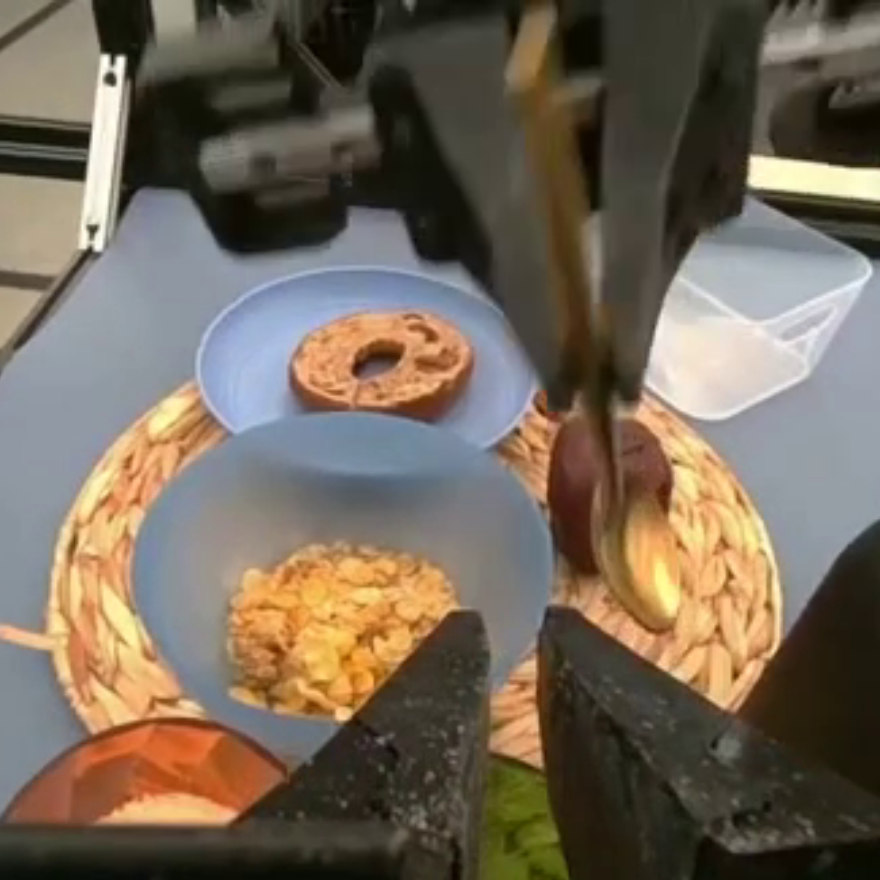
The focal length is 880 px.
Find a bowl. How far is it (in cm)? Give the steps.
Pixel: (161, 756)
Edges: (30, 779), (273, 758)
Size in the image = √((273 − 30)² + (779 − 758)²) = 244 px
Physical size ≈ 6.8 cm
Depth = focal length × physical size / size in the image = 880 × 6.8 / 244 = 24.5 cm
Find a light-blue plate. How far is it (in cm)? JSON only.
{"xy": [258, 328], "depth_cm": 53.6}
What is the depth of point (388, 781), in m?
0.063
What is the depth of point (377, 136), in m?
0.178
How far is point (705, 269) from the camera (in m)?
0.663
